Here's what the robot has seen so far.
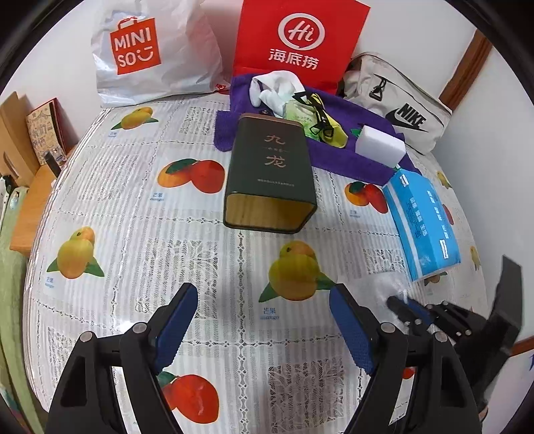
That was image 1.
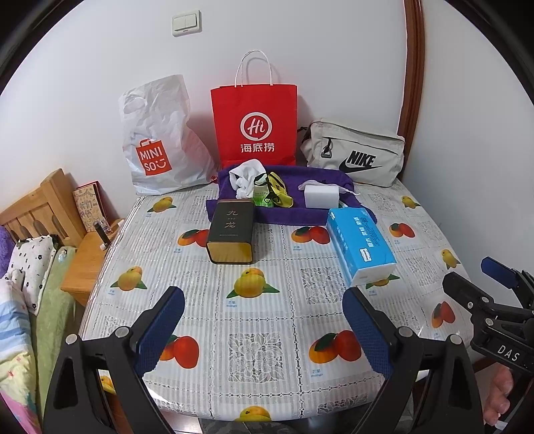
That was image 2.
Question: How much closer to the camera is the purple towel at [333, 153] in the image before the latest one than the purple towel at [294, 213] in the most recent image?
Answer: 18.2 cm

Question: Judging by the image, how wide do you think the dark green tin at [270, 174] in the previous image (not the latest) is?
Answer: 7.6 cm

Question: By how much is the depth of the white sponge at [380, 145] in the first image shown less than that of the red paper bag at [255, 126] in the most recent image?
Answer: 23.4 cm

